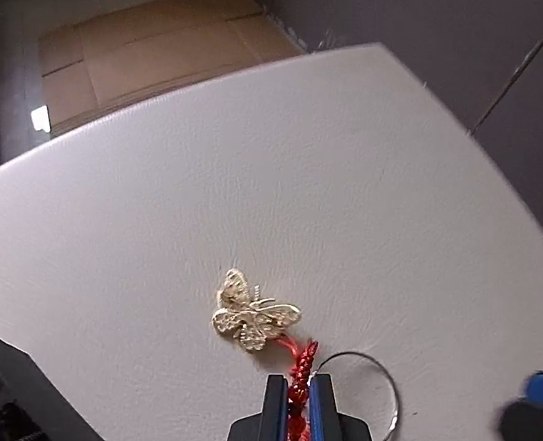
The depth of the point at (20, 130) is 30.7 in.
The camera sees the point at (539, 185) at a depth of 20.8 in.
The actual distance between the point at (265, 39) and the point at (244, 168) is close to 36.8 in.
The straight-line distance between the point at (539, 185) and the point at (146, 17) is 44.2 in.
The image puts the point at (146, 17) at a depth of 40.9 in.
